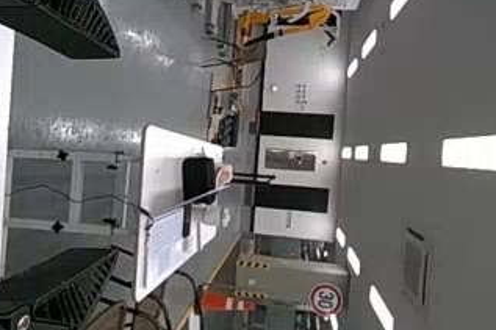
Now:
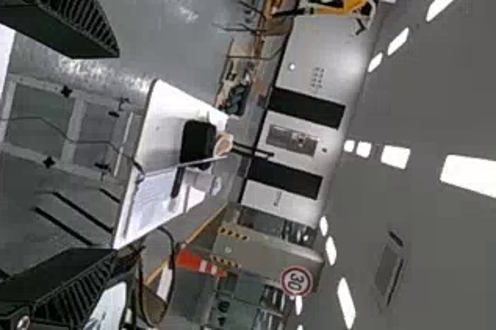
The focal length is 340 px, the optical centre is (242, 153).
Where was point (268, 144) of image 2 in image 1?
[267, 168]
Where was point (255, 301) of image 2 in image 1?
[290, 329]
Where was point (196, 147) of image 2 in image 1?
[198, 183]
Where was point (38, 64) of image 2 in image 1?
[31, 136]
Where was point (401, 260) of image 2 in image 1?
[426, 255]
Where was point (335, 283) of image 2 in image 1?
[366, 293]
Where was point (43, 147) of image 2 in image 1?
[49, 215]
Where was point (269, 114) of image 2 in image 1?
[263, 139]
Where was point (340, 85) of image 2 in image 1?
[324, 96]
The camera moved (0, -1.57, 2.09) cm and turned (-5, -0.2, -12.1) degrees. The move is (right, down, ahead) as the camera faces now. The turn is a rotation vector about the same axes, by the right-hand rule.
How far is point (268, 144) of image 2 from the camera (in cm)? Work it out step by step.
Match in image 1: (267, 168)
Lens distortion: small
With the camera's turn undone = (267, 168) rotated by (5, 0.2, 12.1) degrees = (268, 144)
Parallax in x = 268 - 268 = 0 px, too small to triangulate
Depth: about 997.7 cm
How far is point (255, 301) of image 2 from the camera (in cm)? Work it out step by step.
Match in image 1: (290, 329)
Lens distortion: small
With the camera's turn undone = (290, 329) rotated by (5, 0.2, 12.1) degrees = (256, 299)
Parallax in y = 299 - 301 = -2 px, too small to triangulate
Depth: about 921.0 cm
